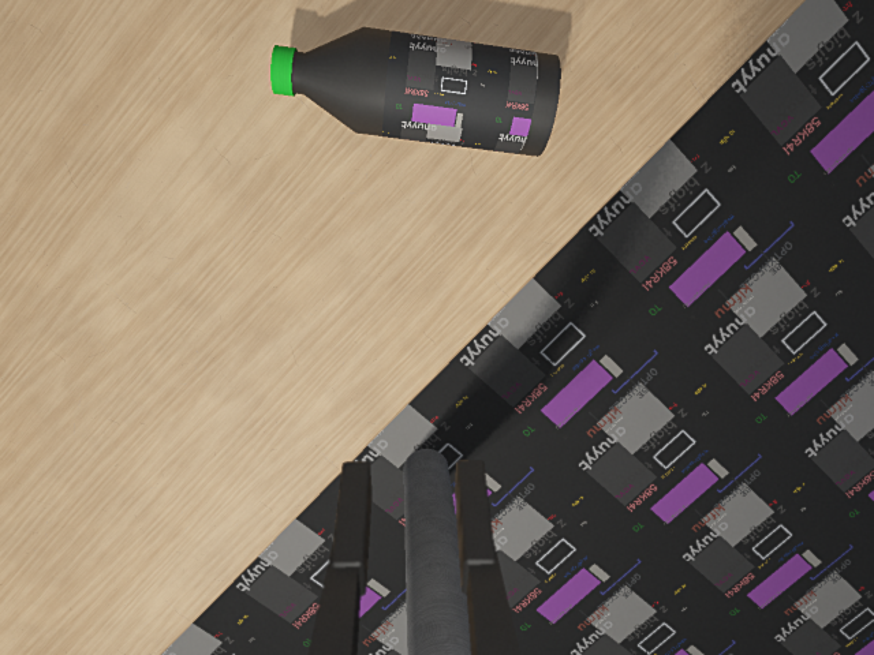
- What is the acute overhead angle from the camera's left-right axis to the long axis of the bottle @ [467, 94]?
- 7°
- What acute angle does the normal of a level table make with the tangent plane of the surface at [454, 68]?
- 69°
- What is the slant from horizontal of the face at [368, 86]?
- 10°
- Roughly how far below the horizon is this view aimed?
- 73°
